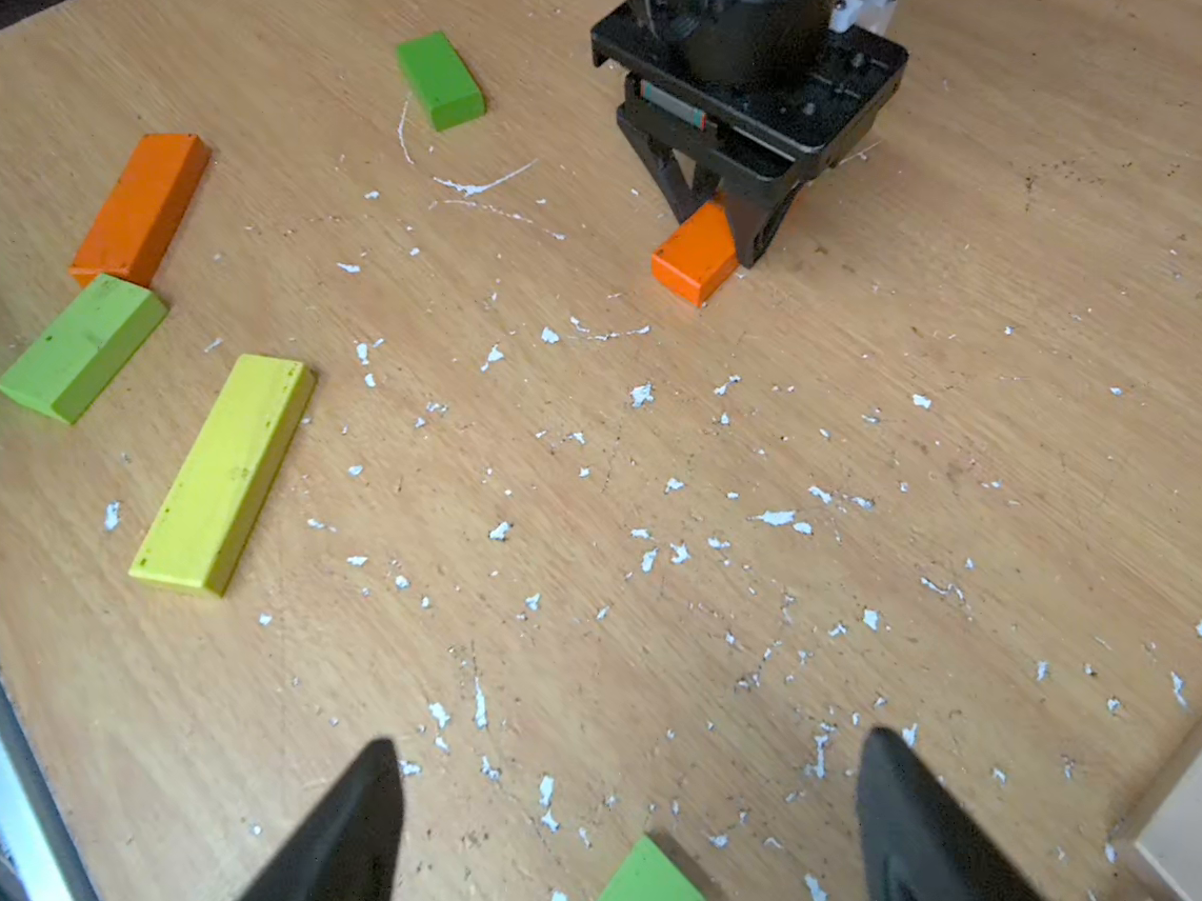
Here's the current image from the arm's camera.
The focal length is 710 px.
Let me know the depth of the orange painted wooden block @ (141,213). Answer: 34.0 centimeters
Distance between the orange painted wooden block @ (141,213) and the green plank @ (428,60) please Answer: 16.5 centimeters
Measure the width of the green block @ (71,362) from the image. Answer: 3.5 centimeters
